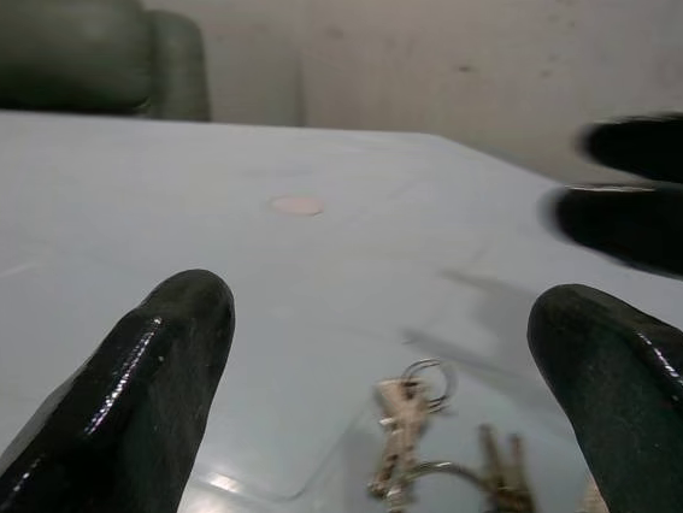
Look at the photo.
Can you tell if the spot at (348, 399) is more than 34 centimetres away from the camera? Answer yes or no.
no

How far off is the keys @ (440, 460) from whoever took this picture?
18.3 centimetres

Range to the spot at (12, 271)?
28.1 centimetres

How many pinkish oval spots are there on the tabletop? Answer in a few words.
Just one

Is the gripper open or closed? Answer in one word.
Open

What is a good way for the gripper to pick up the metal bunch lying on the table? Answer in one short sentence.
Lower the fingers around the bunch and close them firmly so that nothing slips out.

